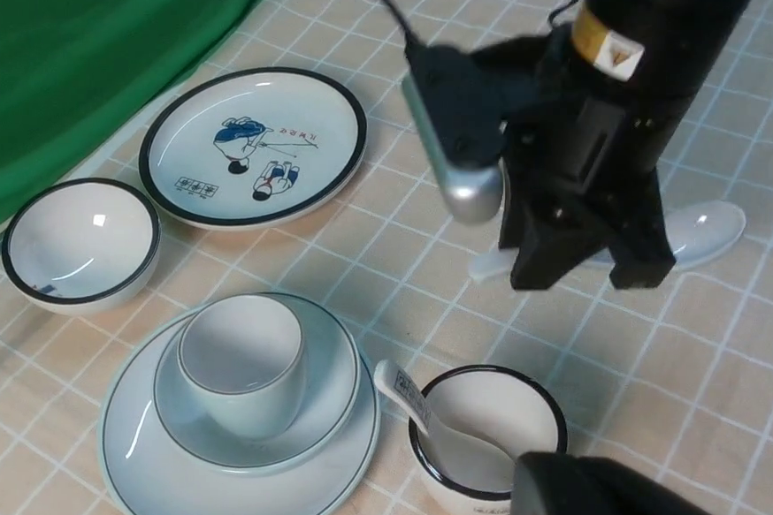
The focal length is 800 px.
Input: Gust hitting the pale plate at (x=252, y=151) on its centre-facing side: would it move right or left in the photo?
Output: left
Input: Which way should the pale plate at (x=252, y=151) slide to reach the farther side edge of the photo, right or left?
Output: right
